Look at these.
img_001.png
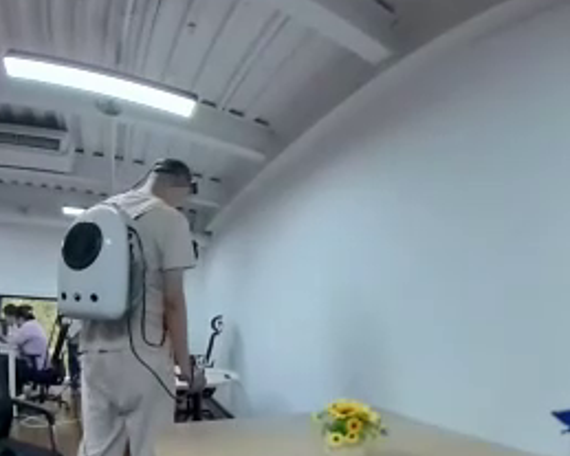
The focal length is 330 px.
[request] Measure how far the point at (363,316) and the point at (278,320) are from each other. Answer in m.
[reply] 1.04 m
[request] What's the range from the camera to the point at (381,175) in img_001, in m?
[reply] 1.77 m
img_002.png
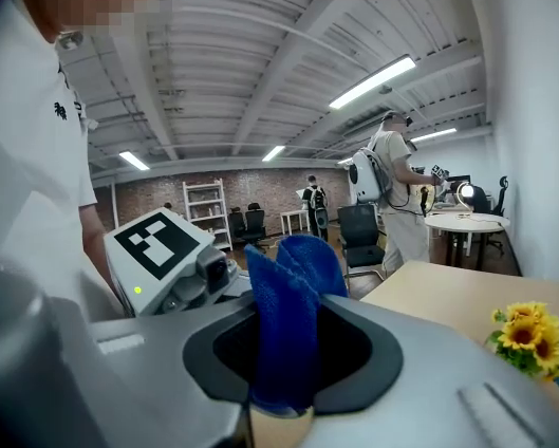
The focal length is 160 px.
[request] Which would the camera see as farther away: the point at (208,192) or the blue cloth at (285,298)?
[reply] the point at (208,192)
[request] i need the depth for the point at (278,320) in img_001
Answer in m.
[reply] 2.51 m
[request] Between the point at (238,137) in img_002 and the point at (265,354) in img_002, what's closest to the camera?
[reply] the point at (265,354) in img_002
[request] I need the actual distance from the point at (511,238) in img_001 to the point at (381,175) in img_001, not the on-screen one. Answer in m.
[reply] 0.88 m
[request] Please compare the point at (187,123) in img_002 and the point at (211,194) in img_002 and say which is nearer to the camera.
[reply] the point at (187,123) in img_002
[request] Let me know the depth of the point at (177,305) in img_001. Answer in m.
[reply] 1.46 m
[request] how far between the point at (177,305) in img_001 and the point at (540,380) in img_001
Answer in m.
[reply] 1.43 m
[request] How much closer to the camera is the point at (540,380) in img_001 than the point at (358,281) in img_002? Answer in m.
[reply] 1.04 m
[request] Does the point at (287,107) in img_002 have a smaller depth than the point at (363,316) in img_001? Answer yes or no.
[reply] no
